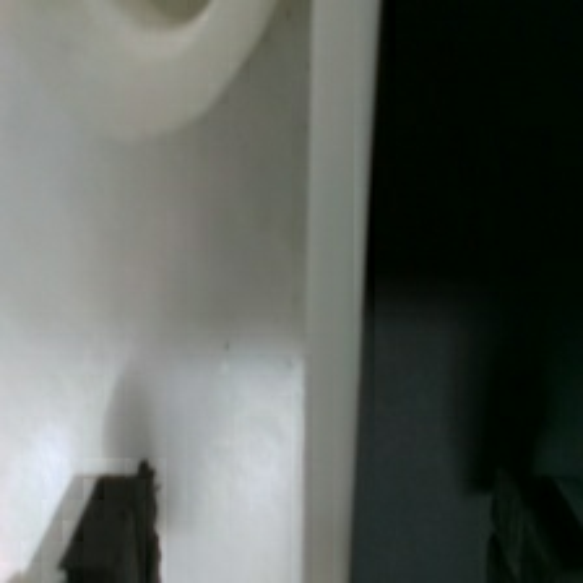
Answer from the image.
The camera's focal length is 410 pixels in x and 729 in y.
[request] Report the depth value at the slab near <183, 287>. (Unit: inches) A rough figure will do.
[reply] 3 inches.
[request] what depth is pixel <35, 415> at
(Unit: inches) A rough figure will do.
[reply] 4 inches.
[request] Give the 3D distance separating pixel <24, 321> and pixel <461, 503>. (Unit: inches) A rough figure will do.
[reply] 4 inches.
[request] Depth reading at pixel <24, 321>, in inches? A rough figure will do.
[reply] 3 inches.
[request] How far into the scene is pixel <472, 511>, counting from the camera, in inches? A rough figure will do.
[reply] 4 inches.
[request] need distance pixel <472, 511> to the slab near <183, 287>
(Unit: inches) A rough figure will do.
[reply] 3 inches.
[request] What's the range from the camera to pixel <58, 422>, in inches? A rough figure will do.
[reply] 4 inches.
[request] Report the point-to-point distance between pixel <58, 422> and pixel <271, 540>. (Unit: inches) A rough figure will do.
[reply] 2 inches.
